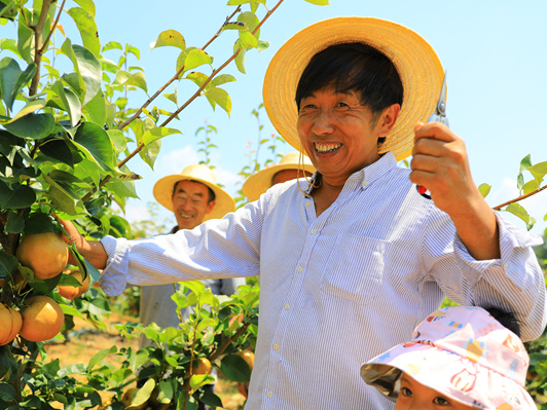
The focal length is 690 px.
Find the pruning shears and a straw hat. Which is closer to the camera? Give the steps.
Pruning shears: pixel (439, 119), depth: about 113.1 cm
Straw hat: pixel (374, 36), depth: about 130.2 cm
Comparison: 113.1 < 130.2
Closer to the camera: pruning shears
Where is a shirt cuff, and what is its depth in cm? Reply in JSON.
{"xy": [506, 250], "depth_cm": 101.8}
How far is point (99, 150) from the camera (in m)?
1.085
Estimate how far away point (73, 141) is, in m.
1.059
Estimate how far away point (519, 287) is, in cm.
103.5
